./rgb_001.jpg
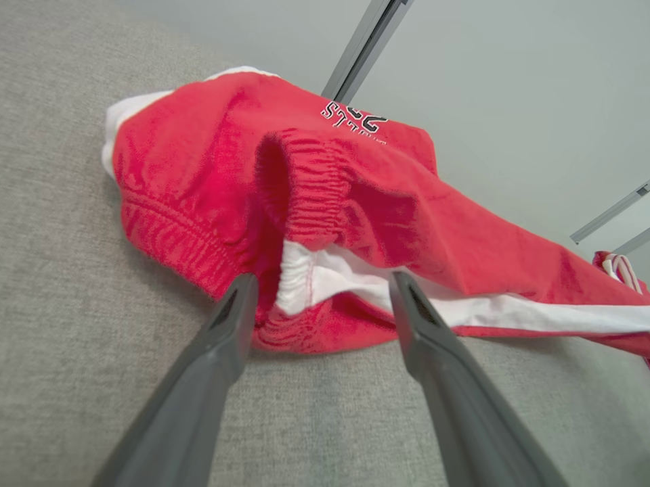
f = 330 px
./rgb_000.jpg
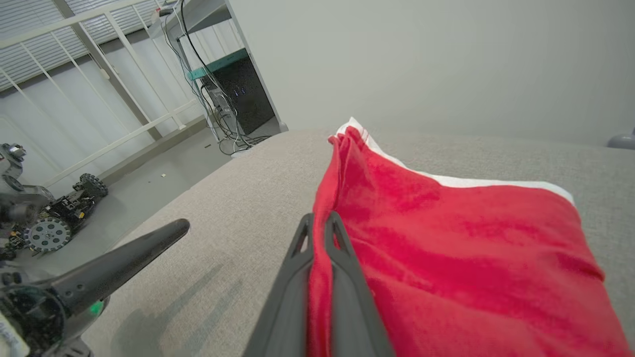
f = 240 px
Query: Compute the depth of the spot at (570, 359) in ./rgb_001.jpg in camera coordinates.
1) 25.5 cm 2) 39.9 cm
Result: 1) 25.5 cm
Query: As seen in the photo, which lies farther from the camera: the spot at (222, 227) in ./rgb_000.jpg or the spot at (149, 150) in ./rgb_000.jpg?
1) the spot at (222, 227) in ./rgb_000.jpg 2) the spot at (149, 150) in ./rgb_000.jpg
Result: 2) the spot at (149, 150) in ./rgb_000.jpg
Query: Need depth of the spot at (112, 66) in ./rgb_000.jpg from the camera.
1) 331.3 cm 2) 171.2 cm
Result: 2) 171.2 cm
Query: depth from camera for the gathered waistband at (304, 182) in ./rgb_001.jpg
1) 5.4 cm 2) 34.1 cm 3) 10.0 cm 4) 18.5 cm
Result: 3) 10.0 cm
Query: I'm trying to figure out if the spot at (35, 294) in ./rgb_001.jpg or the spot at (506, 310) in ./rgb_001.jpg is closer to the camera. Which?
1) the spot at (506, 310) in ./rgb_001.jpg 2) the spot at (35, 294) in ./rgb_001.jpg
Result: 2) the spot at (35, 294) in ./rgb_001.jpg
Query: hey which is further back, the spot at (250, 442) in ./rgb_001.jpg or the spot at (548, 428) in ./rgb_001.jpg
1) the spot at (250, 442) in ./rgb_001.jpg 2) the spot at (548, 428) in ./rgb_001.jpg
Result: 2) the spot at (548, 428) in ./rgb_001.jpg
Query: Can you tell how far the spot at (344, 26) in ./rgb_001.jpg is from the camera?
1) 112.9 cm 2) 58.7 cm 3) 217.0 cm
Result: 2) 58.7 cm
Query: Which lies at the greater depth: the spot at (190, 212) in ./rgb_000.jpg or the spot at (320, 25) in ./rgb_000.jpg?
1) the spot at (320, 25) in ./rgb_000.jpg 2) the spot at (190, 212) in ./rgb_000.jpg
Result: 1) the spot at (320, 25) in ./rgb_000.jpg
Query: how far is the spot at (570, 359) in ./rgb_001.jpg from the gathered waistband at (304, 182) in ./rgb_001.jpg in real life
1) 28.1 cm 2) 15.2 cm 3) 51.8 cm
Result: 1) 28.1 cm
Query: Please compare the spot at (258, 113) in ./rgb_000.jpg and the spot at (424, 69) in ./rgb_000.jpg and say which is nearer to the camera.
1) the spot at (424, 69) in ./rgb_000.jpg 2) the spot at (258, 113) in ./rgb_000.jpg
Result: 1) the spot at (424, 69) in ./rgb_000.jpg
